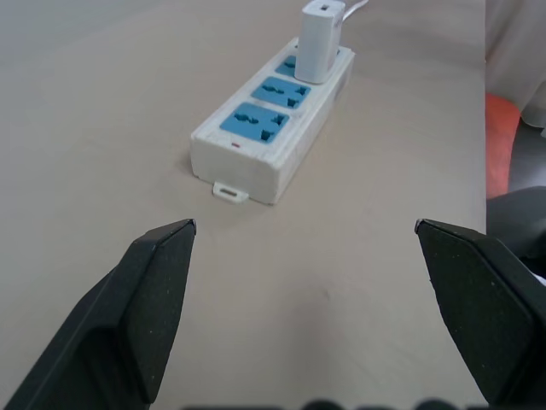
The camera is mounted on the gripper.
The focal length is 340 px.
Point (x=502, y=351) appears at a camera distance of 6.5 cm.
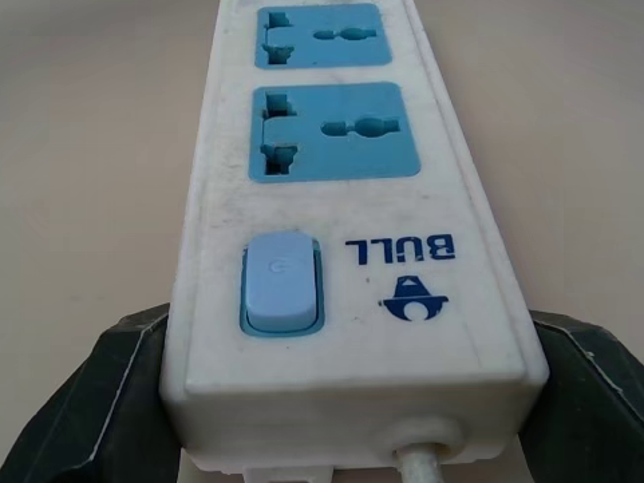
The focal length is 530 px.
Point (x=380, y=113) appears at a camera distance of 10.9 cm.
